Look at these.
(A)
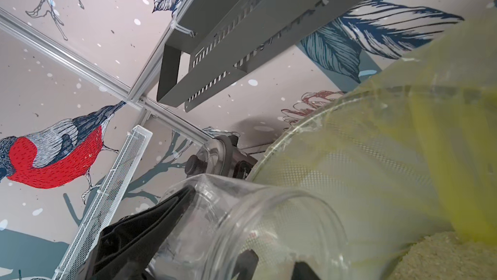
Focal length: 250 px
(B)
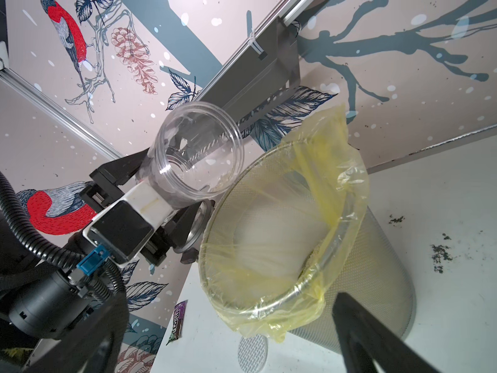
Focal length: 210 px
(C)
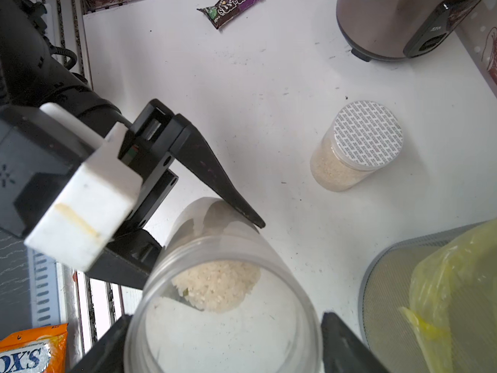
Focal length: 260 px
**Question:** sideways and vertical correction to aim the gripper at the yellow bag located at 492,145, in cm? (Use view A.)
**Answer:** The offset is 16 cm right and 2 cm up.

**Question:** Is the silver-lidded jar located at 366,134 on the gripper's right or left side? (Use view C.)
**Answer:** Hmm, right.

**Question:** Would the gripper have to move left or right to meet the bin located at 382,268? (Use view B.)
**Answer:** From what I can see, right.

